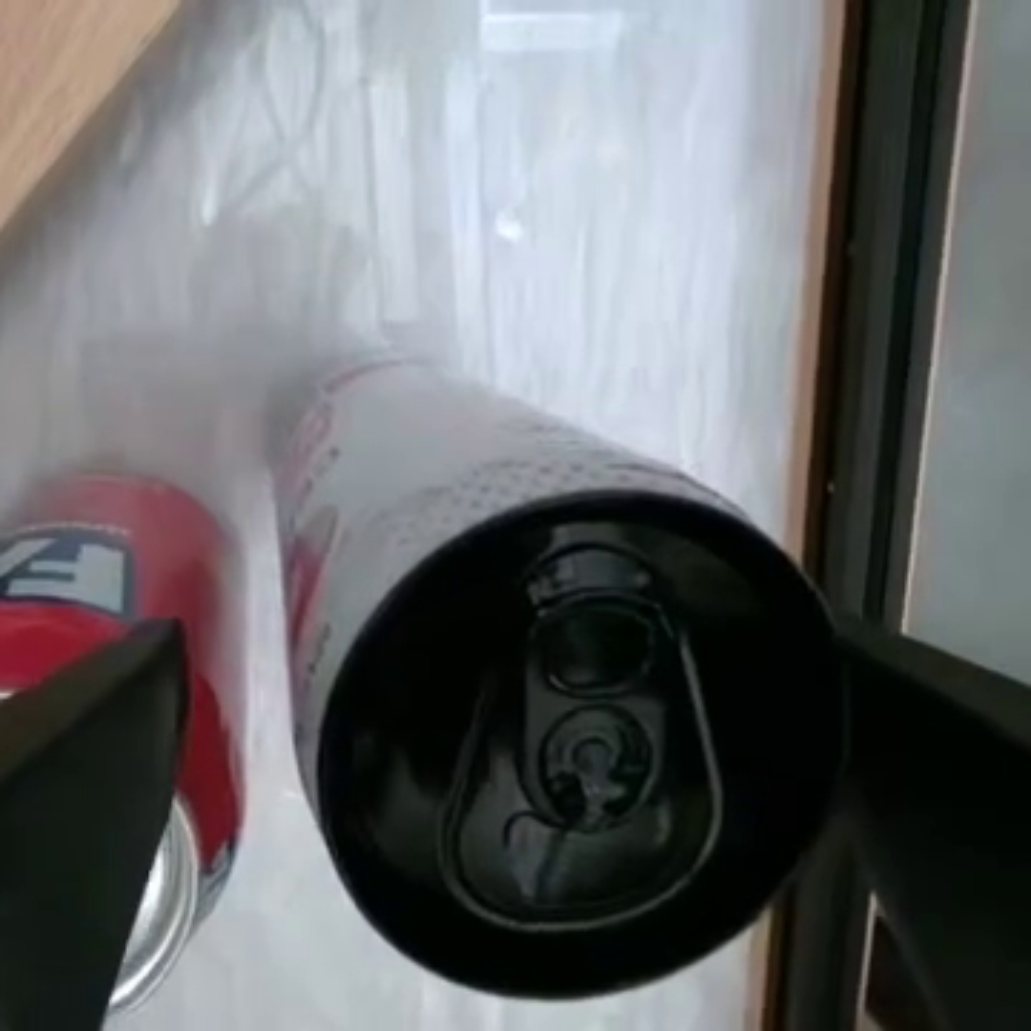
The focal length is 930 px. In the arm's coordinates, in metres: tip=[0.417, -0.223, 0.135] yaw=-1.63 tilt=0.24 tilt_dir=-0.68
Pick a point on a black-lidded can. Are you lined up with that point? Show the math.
Black-lidded can: pixel (568, 691)
Spot straight below the gripper: (488, 671)
Offset right in the picture ≈ 0.005 m
Offset up in the picture ≈ 0.003 m
Picture right, in the arm's axes = (cos(yaw), sin(yaw)) = (cos(-1.63), sin(-1.63)) = (-0.059, -0.998)
Picture up, in the arm's axes = (-sin(yaw), cos(yaw)) = (0.998, -0.059)
Move = offset right × picture right + offset up × picture up = 0.005 × (-0.059, -0.998) + 0.003 × (0.998, -0.059) = (0.003, -0.005) m
New position = tip + move = (0.417, -0.223) + (0.003, -0.005) = (0.420, -0.228) m
Distance to move = √(0.003² + (-0.005)²) = 0.006 m
Lined up (within 0.02 m)? 0.006 < 0.02, so yes
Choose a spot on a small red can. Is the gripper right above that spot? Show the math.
Small red can: pixel (110, 554)
Spot straight below the gripper: (488, 671)
Offset right in the picture ≈ -0.052 m
Offset up in the picture ≈ 0.002 m
Picture right, in the arm's axes = (cos(yaw), sin(yaw)) = (cos(-1.63), sin(-1.63)) = (-0.059, -0.998)
Picture up, in the arm's axes = (-sin(yaw), cos(yaw)) = (0.998, -0.059)
Move = offset right × picture right + offset up × picture up = -0.052 × (-0.059, -0.998) + 0.002 × (0.998, -0.059) = (0.005, 0.052) m
New position = tip + move = (0.417, -0.223) + (0.005, 0.052) = (0.422, -0.171) m
Distance to move = √(0.005² + 0.052²) = 0.052 m
Lined up (within 0.02 m)? 0.052 ≥ 0.02, so no
